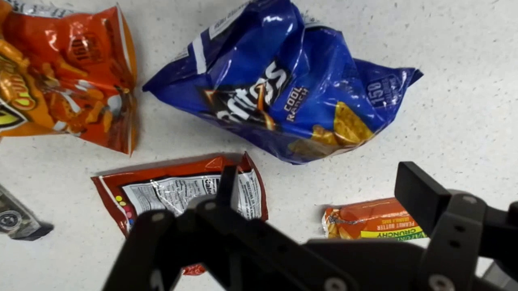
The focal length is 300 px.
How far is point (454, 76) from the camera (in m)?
0.223
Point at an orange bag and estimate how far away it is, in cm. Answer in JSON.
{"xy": [69, 65], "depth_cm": 17.2}
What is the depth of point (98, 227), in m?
0.311
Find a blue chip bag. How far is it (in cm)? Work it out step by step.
Pixel: (267, 76)
Opposite edges: (197, 35), (377, 133)
Size in the image = √((377 − 197)² + (133 − 35)²) = 205 px
True size ≈ 12.8 cm
Distance = focal length × true size / size in the image = 300 × 12.8 / 205 = 18.7 cm
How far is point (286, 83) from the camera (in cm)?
18.0
